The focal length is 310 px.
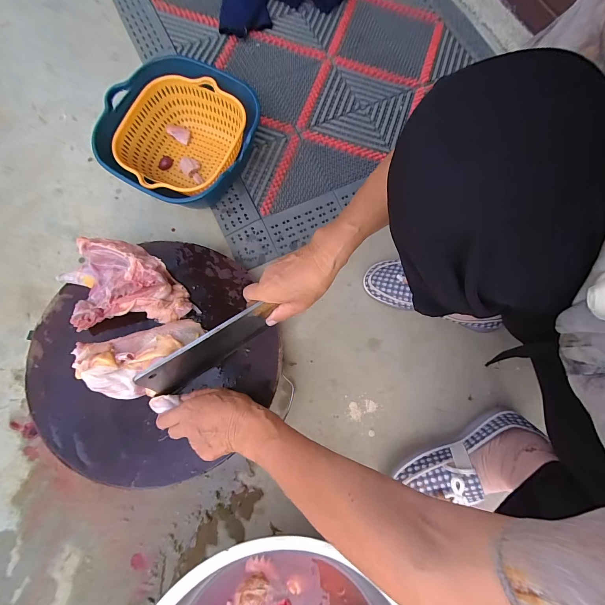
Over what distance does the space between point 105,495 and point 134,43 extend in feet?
2.93

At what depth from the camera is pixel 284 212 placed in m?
0.57

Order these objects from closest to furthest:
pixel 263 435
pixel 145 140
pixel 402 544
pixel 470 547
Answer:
1. pixel 470 547
2. pixel 402 544
3. pixel 263 435
4. pixel 145 140

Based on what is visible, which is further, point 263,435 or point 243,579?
point 243,579

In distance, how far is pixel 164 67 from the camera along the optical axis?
0.53 m

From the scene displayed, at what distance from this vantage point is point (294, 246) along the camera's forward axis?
568 millimetres

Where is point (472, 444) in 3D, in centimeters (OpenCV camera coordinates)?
(24.9, 20.8, 45.0)

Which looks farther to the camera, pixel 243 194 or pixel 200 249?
pixel 243 194

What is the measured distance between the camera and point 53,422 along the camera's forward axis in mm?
432

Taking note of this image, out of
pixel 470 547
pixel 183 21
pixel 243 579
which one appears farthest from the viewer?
pixel 183 21

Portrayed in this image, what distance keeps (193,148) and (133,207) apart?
163 millimetres

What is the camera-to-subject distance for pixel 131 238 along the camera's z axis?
566 mm

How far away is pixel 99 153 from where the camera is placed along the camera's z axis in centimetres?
50.0

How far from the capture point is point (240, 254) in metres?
0.56

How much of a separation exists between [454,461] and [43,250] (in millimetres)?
759

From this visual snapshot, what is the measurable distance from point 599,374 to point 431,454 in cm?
28.5

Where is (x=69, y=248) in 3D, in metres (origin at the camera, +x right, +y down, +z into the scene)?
(-0.420, -0.097, 0.553)

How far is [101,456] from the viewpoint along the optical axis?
42.6 cm

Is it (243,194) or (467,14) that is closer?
(243,194)

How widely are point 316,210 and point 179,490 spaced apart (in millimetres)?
515

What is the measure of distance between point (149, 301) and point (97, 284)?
0.268 feet

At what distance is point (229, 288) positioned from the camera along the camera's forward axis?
0.50 metres

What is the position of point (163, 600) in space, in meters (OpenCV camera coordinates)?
(-0.154, 0.331, 0.342)
